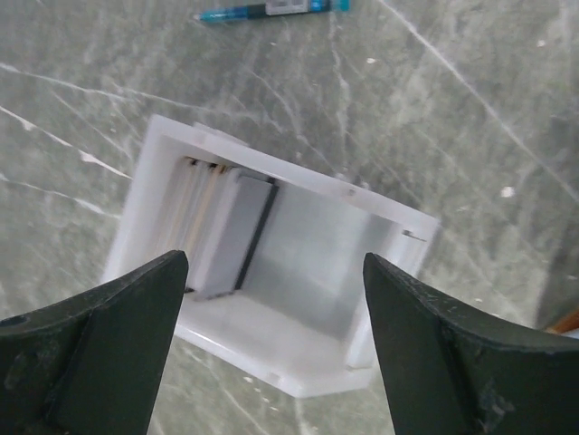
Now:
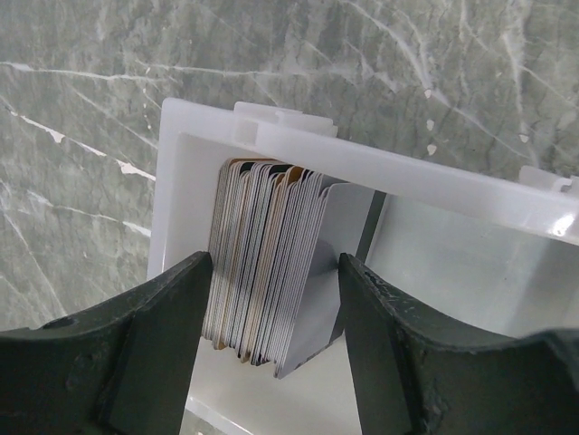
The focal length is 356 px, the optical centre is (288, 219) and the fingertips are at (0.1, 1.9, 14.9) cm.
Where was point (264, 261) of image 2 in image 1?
[198, 219]
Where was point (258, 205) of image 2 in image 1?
[198, 185]
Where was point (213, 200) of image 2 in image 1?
[168, 181]
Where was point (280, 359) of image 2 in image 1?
[198, 288]
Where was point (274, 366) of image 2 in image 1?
[195, 294]
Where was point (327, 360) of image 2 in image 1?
[232, 301]
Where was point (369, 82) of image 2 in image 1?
[267, 125]
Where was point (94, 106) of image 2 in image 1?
[69, 108]
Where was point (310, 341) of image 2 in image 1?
[220, 283]
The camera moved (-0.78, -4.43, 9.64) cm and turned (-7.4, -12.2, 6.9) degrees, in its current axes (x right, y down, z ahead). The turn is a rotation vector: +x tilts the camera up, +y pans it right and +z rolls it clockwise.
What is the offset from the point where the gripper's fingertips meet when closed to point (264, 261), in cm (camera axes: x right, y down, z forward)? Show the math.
In image 1: (198, 219)
Lens distortion: small
Without the rotation = (198, 219) rotated by (7.4, 12.2, -6.9) degrees = (273, 180)
Shift in y = 180 - 261 = -81 px
Pixels from centre = 180 - 219 = -39 px
Depth = (focal length * move down - pixels from centre * move ahead) / shift = (356 * (-4.43) - (-39) * 9.64) / (-81) = (-1577.08 - (-375.96)) / (-81) = -1201.12 / (-81) = 14.8 cm
Right of the camera = (x - centre x) * depth / focal length = (264 - 288) * 14.8 / 356 = -1.0 cm
Down from the camera = (y - centre y) * depth / focal length = (261 - 219) * 14.8 / 356 = 1.7 cm
From the fingertips = (right, down, depth) - fingertips = (-1.0, 1.7, 14.8) - (0.1, 1.9, 14.9) = (-1.1, -0.2, -0.1) cm
Would the fingertips close on that exact spot? yes
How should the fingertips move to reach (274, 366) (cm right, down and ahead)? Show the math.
In image 1: (195, 294)
Lens distortion: small
Without the rotation = (195, 294) rotated by (7.4, 12.2, -6.9) degrees = (280, 251)
Shift in y = 251 - 366 = -115 px
Pixels from centre = 251 - 219 = 32 px
Depth = (focal length * move down - pixels from centre * move ahead) / shift = (356 * (-4.43) - 32 * 9.64) / (-115) = (-1577.08 - 308.48) / (-115) = -1885.56 / (-115) = 16.4 cm
Right of the camera = (x - centre x) * depth / focal length = (274 - 288) * 16.4 / 356 = -0.6 cm
Down from the camera = (y - centre y) * depth / focal length = (366 - 219) * 16.4 / 356 = 6.8 cm
From the fingertips = (right, down, depth) - fingertips = (-0.6, 6.8, 16.4) - (0.1, 1.9, 14.9) = (-0.7, 4.9, 1.5) cm
Would the fingertips close on that exact spot? no
